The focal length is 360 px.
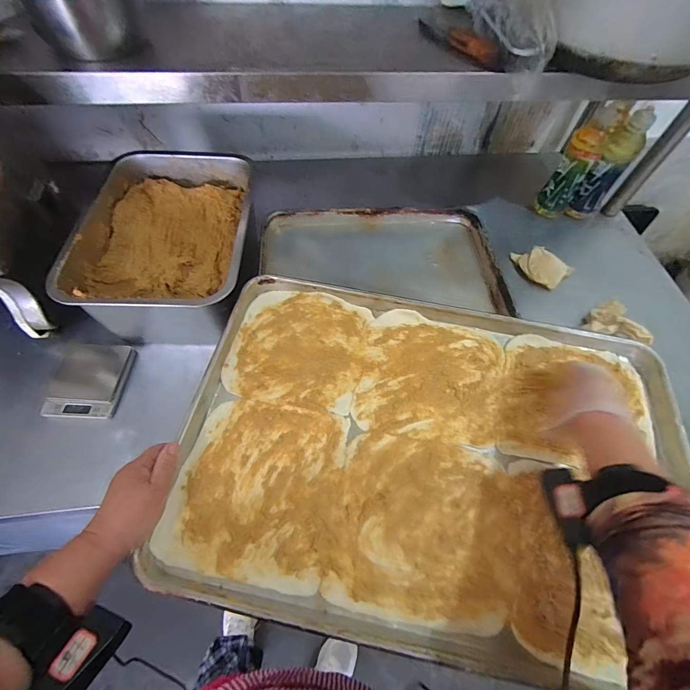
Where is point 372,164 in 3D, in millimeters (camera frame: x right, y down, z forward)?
(71, -466, 921)

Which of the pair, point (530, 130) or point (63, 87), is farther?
point (530, 130)

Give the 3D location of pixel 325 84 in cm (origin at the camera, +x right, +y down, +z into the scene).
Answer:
(-3.0, -40.1, 55.2)

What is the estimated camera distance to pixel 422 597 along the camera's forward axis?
0.369 meters

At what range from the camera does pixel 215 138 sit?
0.886 m

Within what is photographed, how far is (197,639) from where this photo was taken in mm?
1018

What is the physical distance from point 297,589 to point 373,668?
0.953 metres

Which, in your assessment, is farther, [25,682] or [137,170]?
[137,170]

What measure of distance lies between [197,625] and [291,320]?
1.032 meters

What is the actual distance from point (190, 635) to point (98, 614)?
3.115ft

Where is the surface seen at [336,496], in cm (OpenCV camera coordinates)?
(-1.0, 17.4, 41.3)

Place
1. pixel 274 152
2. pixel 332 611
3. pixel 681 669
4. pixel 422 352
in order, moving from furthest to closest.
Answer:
pixel 274 152 → pixel 422 352 → pixel 332 611 → pixel 681 669

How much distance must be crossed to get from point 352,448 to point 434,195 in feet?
2.659

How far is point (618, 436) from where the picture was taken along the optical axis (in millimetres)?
366

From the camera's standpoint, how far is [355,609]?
362mm

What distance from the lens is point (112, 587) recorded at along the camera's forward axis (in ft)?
3.054

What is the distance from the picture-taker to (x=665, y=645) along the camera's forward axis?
0.241 m

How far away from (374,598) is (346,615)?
0.107 feet

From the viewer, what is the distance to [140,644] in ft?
3.083

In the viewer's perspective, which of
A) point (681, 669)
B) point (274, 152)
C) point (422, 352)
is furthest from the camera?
point (274, 152)

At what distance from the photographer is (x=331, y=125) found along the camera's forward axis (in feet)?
3.034

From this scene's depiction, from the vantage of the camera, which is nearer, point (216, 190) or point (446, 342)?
point (446, 342)

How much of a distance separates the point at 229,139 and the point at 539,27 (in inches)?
26.67
